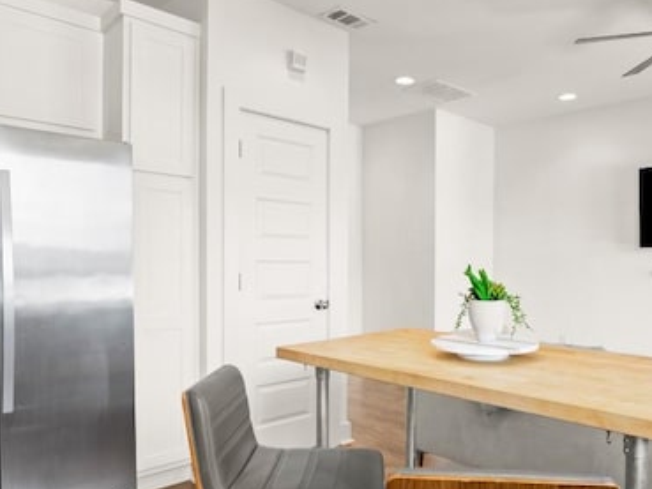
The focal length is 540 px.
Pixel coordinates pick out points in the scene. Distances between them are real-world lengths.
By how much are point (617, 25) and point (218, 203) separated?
2757mm

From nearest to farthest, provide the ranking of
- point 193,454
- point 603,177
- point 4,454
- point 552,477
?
point 552,477, point 193,454, point 4,454, point 603,177

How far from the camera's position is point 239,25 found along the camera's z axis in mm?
3189

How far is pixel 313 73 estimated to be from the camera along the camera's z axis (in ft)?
11.5

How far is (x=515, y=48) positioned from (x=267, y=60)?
1804 millimetres

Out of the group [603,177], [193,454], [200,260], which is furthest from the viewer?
[603,177]

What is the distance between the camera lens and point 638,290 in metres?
4.73

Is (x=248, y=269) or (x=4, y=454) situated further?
(x=248, y=269)

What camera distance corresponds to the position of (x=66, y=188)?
2.56 m

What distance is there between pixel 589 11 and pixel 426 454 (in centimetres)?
285

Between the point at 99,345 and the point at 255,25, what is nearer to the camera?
the point at 99,345

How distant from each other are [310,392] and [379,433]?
0.62 m

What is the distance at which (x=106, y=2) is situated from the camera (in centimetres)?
350

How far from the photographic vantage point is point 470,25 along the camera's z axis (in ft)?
11.4

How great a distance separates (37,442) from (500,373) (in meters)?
2.04

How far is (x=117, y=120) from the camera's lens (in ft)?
9.97

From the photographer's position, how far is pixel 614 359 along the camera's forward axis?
1461 mm

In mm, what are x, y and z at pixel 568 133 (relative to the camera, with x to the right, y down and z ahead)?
(2533, -1164, 5335)

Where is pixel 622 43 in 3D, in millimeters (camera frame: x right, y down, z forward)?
(2120, -1441, 3599)

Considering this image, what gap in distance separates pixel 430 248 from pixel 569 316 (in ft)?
5.32

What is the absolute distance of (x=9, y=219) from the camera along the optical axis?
2.42 m

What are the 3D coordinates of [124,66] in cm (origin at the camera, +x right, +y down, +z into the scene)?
(-100, -91, 297)
